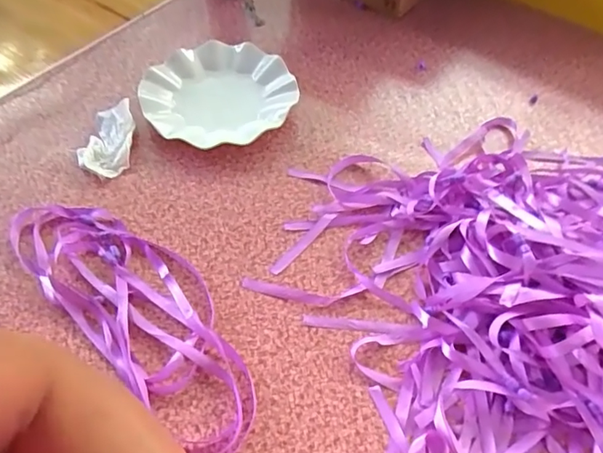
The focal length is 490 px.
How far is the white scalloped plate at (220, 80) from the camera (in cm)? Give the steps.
Edges: (137, 94), (299, 94)
Actual span ~ 20.4 cm
Span in the image = 299 - 137 = 162 px
Depth = focal length * actual span / span in the image = 490 * 20.4 / 162 = 61.7 cm
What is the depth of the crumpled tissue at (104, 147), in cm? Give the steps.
Edges: (128, 98), (87, 169)
Actual span ~ 9.6 cm
Span in the image = sqrt((128 - 87)**2 + (169 - 98)**2) = 82 px
Depth = focal length * actual span / span in the image = 490 * 9.6 / 82 = 57.4 cm
